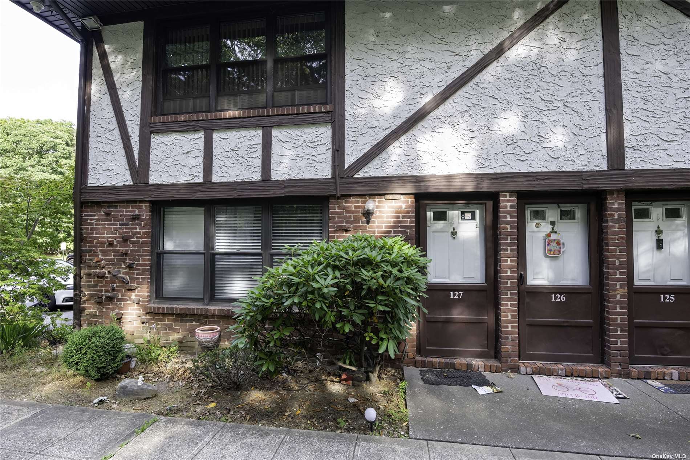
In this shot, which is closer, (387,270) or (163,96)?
(387,270)

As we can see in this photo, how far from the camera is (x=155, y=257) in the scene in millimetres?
4617

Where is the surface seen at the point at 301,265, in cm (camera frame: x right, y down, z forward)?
(-43, 35, 300)

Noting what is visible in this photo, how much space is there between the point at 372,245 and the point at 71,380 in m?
4.02

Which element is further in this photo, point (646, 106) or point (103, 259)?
point (103, 259)

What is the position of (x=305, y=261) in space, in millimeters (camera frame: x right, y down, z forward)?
(-396, 314, 3061)

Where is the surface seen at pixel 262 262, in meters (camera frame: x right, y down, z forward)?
(-1.20, 0.47, 4.38)

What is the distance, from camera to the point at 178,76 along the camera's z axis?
4762 mm

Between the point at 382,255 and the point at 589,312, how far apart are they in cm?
293

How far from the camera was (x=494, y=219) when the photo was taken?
3998 millimetres

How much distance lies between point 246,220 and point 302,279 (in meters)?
2.00

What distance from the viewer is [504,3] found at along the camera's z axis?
3.94 m

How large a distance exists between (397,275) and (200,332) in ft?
9.28

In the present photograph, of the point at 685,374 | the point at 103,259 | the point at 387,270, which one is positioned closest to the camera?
the point at 387,270

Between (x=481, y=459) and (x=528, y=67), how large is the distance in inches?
170

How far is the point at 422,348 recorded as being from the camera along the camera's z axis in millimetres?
4023

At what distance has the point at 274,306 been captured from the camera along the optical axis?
299 centimetres

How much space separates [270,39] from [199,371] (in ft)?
15.0

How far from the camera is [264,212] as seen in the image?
4402 millimetres

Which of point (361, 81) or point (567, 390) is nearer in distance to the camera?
point (567, 390)

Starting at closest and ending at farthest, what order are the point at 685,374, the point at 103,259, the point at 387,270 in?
the point at 387,270 < the point at 685,374 < the point at 103,259

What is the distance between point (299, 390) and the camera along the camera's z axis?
339cm

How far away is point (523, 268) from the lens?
3.95m
